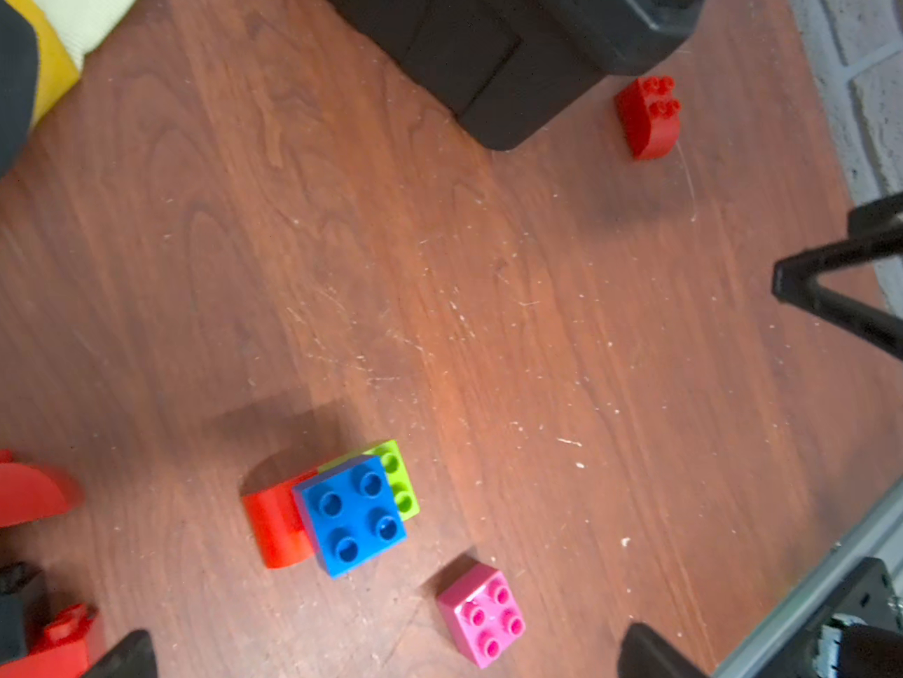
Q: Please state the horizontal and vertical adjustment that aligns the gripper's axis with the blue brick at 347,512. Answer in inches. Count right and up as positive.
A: (-0.6, -1.2)
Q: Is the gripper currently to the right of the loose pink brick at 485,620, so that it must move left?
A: no
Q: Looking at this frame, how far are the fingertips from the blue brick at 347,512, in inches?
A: 3.0
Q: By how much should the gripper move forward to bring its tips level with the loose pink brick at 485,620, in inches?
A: 3.5
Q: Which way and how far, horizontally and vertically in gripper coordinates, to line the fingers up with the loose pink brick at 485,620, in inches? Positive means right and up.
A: (1.7, -4.4)
